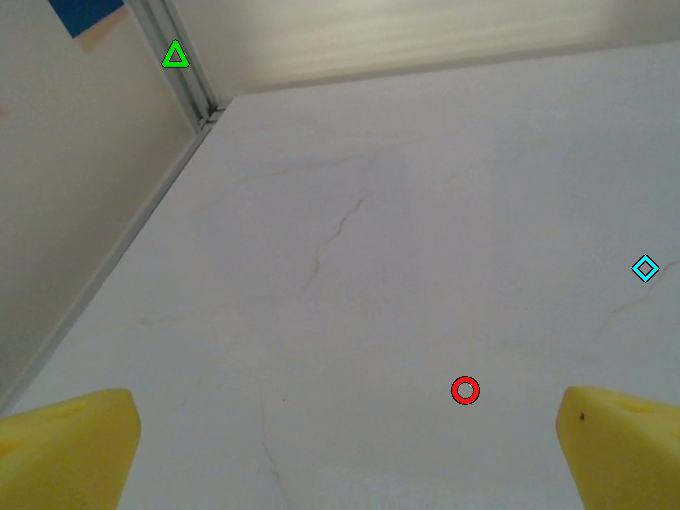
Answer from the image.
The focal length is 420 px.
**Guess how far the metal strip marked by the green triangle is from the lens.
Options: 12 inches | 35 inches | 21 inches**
21 inches

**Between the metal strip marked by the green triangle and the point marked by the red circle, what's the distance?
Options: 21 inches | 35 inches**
21 inches

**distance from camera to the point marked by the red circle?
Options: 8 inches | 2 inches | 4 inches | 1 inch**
8 inches

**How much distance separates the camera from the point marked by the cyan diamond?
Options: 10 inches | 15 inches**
10 inches

